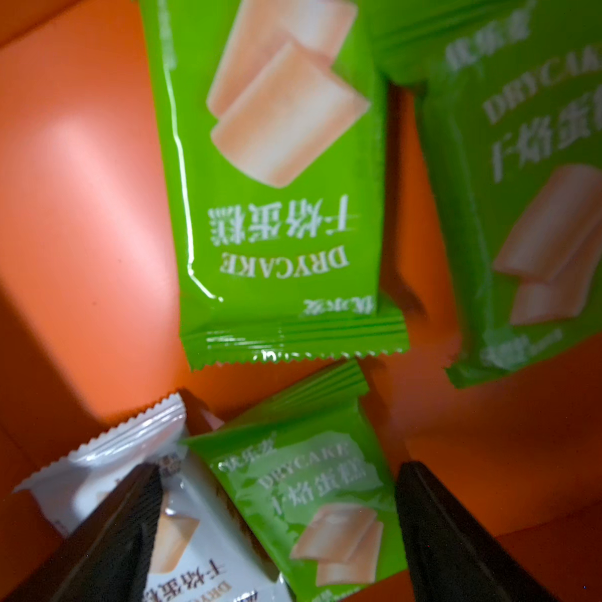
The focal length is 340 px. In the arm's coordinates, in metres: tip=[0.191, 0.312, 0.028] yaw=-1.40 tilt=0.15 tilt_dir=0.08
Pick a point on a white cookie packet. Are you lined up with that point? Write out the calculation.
White cookie packet: pixel (206, 559)
Where the gripper would land: (265, 489)
Offset right in the picture ≈ -0.019 m
Offset up in the picture ≈ -0.025 m
Picture right, in the arm's axes = (cos(yaw), sin(yaw)) = (cos(-1.40), sin(-1.40)) = (0.170, -0.985)
Picture up, in the arm's axes = (-sin(yaw), cos(yaw)) = (0.985, 0.170)
Move = offset right × picture right + offset up × picture up = -0.019 × (0.170, -0.985) + (-0.025) × (0.985, 0.170) = (-0.028, 0.014) m
Goal = tip + move = (0.191, 0.312) + (-0.028, 0.014) = (0.163, 0.326) m
Distance to move = √((-0.028)² + 0.014²) = 0.031 m
Lined up (within 0.02 m)? 0.031 ≥ 0.02, so no
